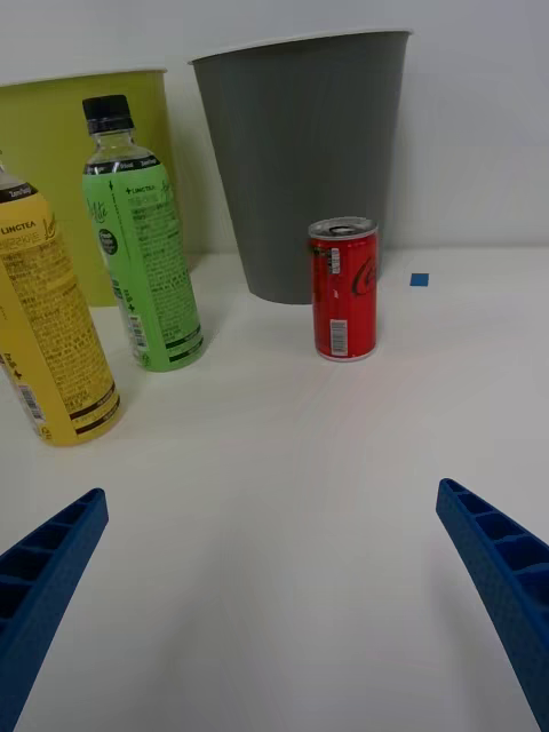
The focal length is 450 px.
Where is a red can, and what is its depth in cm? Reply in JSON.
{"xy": [344, 291], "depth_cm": 33.2}
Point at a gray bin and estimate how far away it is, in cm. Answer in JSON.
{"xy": [303, 160], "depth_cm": 38.8}
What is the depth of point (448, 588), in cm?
20.2
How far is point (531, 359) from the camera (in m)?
0.341
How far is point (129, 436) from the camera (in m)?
0.318
